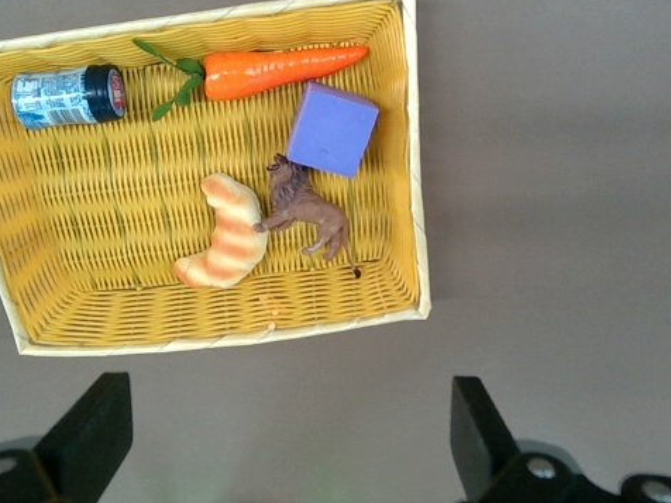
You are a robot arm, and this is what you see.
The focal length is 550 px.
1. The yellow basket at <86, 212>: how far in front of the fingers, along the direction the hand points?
About 0.364 metres.
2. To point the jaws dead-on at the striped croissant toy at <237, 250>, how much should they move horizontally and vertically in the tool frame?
Left by 0.075 metres and down by 0.036 metres.
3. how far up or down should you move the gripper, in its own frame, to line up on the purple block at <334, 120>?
Up by 0.083 metres.
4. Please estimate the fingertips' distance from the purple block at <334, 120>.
About 0.304 metres.
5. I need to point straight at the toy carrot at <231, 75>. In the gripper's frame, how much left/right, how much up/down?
Left by 0.071 metres and up by 0.120 metres.
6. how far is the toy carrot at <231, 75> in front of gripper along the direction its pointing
About 0.307 metres.
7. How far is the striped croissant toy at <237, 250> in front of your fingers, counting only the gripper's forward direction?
About 0.340 metres.
